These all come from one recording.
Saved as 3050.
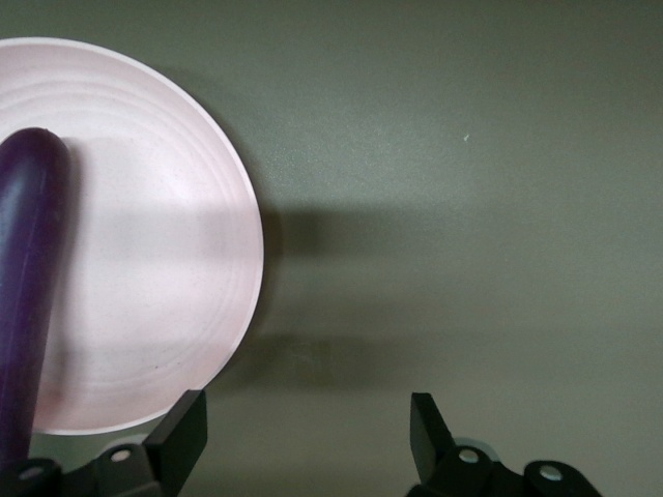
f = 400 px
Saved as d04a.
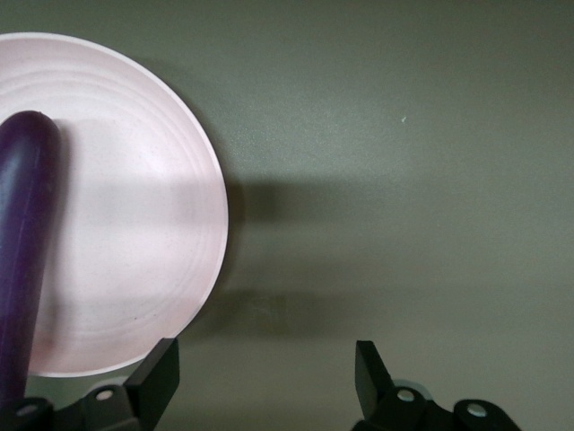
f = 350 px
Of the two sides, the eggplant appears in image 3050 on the left.
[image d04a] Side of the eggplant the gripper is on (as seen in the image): right
